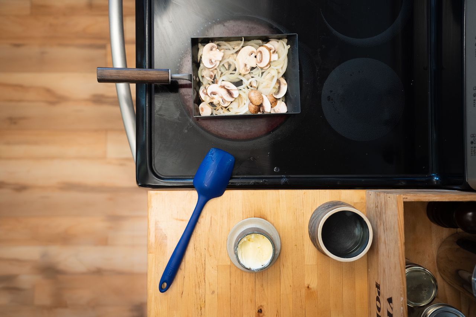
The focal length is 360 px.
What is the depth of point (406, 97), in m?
0.69
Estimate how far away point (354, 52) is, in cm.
69.3
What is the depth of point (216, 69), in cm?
68.6
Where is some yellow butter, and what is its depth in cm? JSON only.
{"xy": [254, 251], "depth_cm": 59.9}
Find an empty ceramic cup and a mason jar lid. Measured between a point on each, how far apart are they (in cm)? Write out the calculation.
Empty ceramic cup: at (340, 231), depth ≈ 59.9 cm
Mason jar lid: at (441, 311), depth ≈ 56.1 cm
Difference across the image ≈ 19.0 cm
Depth difference = 59.9 − 56.1 = 3.8 cm
Straight-line distance = √(difference across the image² + depth difference²) = √(19.0² + 3.8²) = 19.4 cm
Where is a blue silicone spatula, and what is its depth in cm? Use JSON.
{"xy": [205, 191], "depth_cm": 63.0}
